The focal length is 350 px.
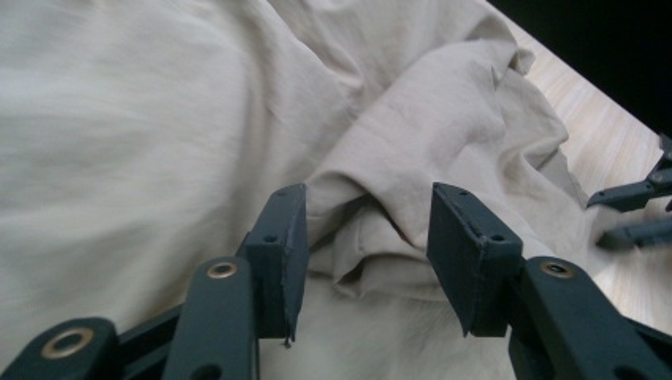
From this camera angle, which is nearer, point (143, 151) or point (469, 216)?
point (469, 216)

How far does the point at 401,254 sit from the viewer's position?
11.9cm

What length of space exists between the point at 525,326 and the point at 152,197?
11.1 cm

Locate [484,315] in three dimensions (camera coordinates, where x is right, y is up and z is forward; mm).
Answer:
(33, -28, 76)

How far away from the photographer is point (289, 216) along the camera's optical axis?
8.6 centimetres

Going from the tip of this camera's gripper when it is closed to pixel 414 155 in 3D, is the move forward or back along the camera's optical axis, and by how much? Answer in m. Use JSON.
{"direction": "forward", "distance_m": 0.034}

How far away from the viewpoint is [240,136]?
0.157 metres

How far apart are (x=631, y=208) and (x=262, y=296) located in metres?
0.278

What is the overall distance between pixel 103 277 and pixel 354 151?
9.5 cm

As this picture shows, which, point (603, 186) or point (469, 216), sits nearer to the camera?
point (469, 216)

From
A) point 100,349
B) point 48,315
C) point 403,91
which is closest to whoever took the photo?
point 100,349

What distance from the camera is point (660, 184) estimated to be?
230 mm

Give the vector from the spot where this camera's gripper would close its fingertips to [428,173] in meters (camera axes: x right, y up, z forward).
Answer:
(0.029, 0.015, 0.031)

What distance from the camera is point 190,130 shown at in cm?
14.8

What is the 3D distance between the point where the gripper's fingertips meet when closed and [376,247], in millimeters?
14

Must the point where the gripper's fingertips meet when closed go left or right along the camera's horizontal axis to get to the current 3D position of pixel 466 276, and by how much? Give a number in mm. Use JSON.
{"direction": "right", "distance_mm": 20}

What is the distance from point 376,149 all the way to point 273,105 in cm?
6.3

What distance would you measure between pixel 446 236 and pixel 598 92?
0.477 meters

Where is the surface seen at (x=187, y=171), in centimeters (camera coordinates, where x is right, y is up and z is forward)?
(-5.7, 0.7, 13.1)

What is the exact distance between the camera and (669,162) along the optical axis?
0.775 ft

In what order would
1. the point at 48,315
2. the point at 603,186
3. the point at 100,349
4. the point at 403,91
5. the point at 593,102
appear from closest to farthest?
the point at 100,349 → the point at 48,315 → the point at 403,91 → the point at 603,186 → the point at 593,102

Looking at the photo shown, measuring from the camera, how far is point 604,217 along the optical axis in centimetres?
23.3

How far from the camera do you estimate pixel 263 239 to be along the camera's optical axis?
0.247ft

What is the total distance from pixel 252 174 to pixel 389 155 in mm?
60

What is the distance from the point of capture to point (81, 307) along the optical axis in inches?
3.69

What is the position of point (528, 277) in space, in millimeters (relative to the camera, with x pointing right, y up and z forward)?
(37, -17, 66)

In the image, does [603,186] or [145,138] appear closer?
[145,138]
